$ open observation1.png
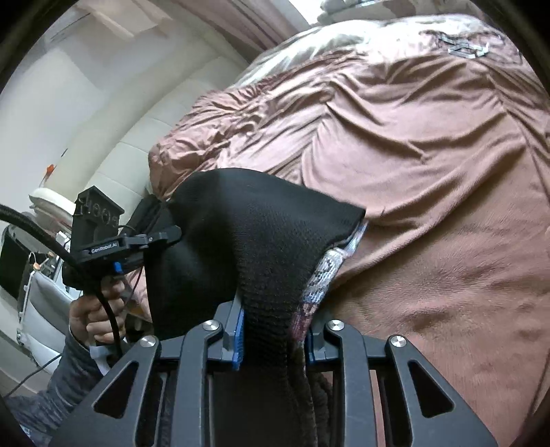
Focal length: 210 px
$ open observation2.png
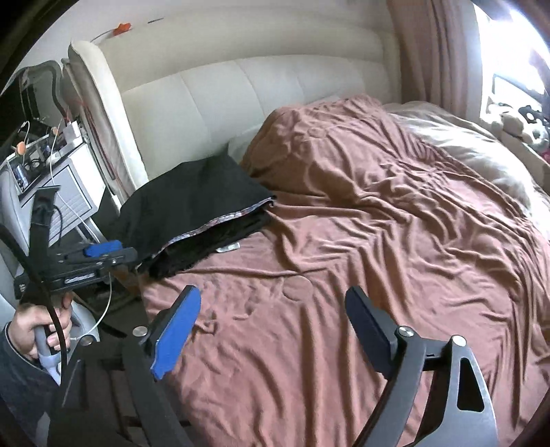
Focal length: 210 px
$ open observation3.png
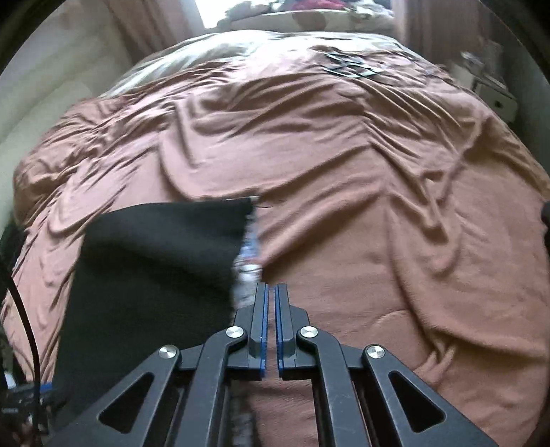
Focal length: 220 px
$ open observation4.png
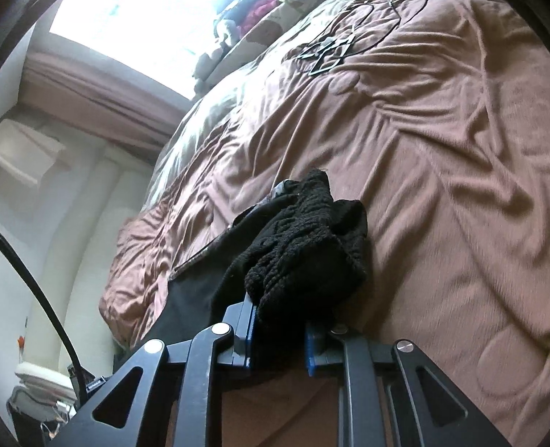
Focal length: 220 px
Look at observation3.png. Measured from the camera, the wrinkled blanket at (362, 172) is 23.7 cm away.
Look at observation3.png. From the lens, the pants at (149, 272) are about 16.9 cm away.
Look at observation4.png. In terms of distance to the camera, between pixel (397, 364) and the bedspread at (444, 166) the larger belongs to the bedspread at (444, 166).
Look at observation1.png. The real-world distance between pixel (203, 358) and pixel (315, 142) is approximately 37.1 cm.
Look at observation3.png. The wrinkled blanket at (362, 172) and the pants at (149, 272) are 23.7 cm apart.
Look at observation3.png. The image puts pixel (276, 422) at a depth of 10.9 cm.
